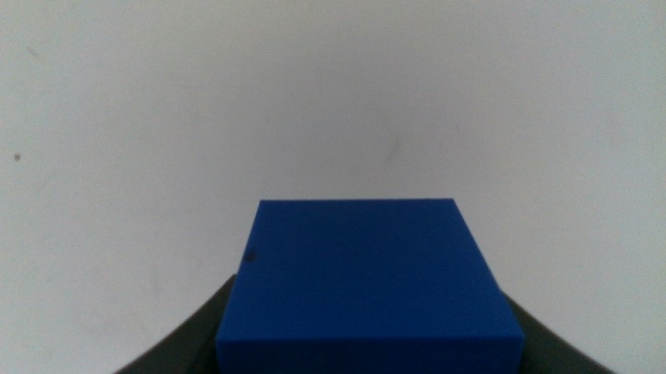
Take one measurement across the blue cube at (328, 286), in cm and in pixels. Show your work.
True span ≈ 5.4 cm
Edges: (233, 286), (497, 286)
Apparent span = 497 − 233 = 264 px
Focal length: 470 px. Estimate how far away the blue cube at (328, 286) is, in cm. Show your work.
Distance = focal length × true span / apparent span = 470 × 5.4 / 264 = 9.6 cm
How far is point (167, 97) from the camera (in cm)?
26.3
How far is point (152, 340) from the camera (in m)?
0.287
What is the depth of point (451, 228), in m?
0.111
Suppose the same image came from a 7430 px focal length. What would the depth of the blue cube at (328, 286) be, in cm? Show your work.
Distance = focal length × true span / apparent span = 7430 × 5.4 / 264 = 152.0 cm
